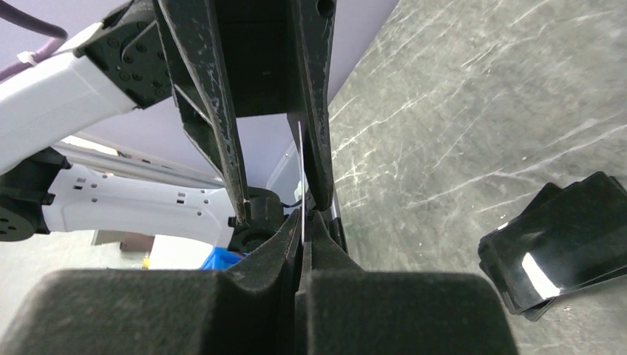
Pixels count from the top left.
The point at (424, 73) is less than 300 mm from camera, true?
no

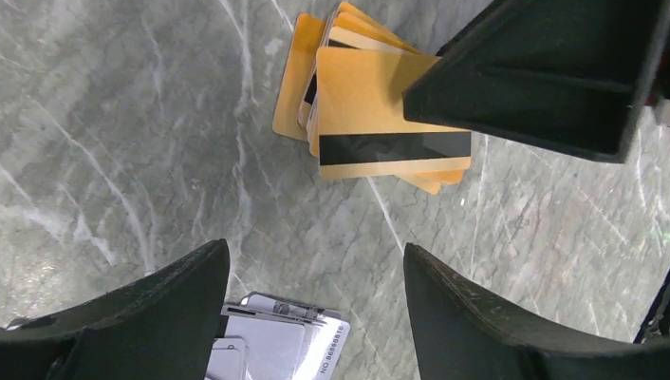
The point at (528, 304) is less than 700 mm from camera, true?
yes

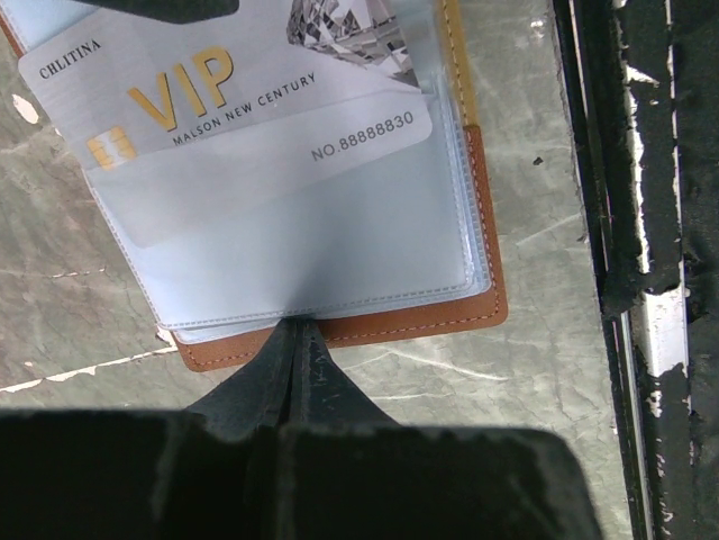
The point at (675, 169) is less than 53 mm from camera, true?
no

